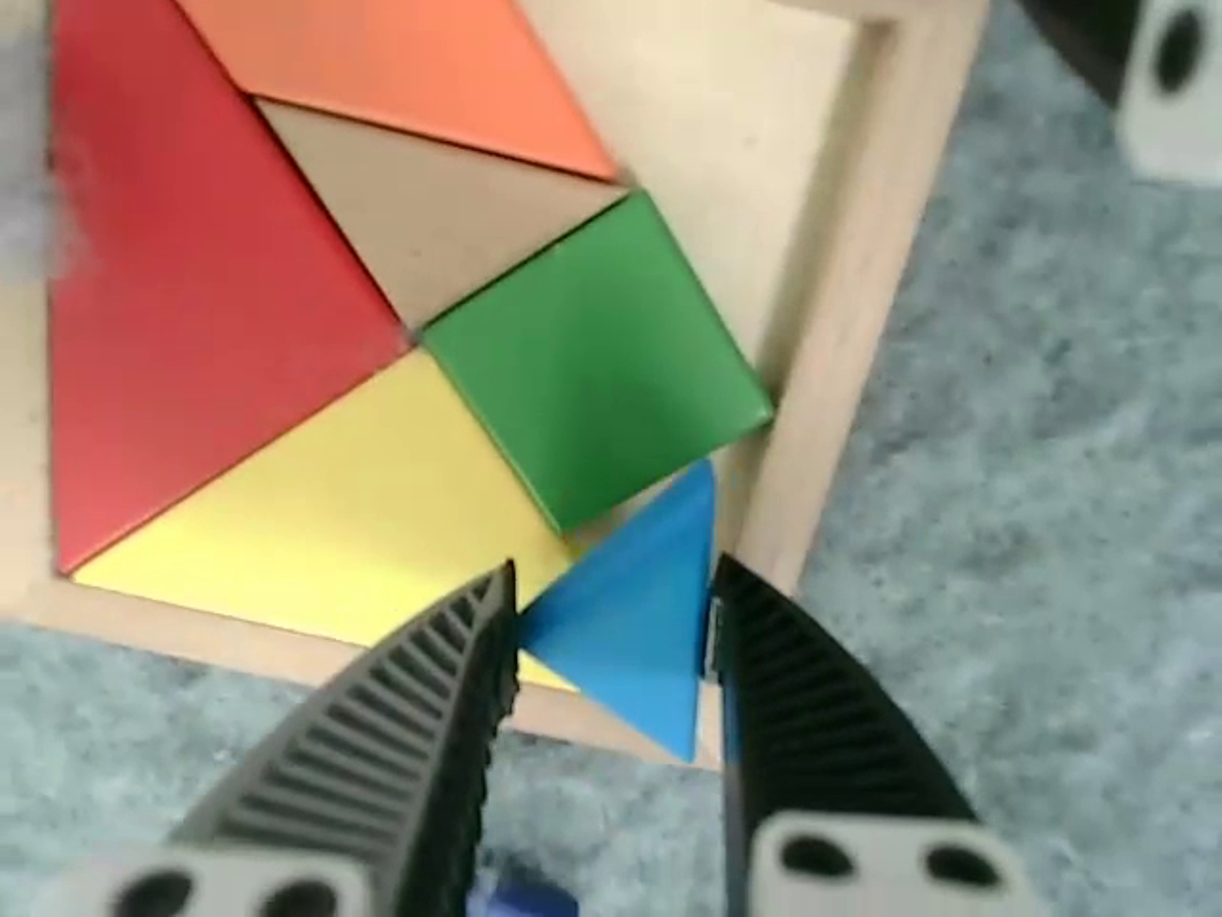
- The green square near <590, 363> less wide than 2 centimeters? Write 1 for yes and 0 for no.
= 0
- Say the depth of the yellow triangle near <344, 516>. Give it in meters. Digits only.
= 0.128
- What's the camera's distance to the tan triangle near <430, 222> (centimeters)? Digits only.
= 11.2
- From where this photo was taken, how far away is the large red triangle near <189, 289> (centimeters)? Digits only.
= 11.6
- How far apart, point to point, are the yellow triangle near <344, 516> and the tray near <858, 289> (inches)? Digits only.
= 3.1
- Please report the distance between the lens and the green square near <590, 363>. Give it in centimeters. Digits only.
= 11.7
